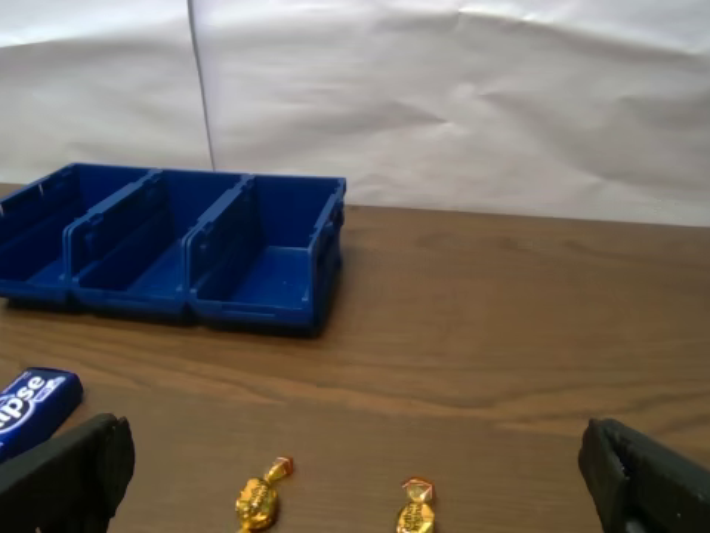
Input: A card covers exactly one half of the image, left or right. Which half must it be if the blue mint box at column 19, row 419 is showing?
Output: Right.
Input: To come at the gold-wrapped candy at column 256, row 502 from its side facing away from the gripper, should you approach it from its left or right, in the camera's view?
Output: Left.
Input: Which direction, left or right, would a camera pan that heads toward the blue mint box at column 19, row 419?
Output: Left.
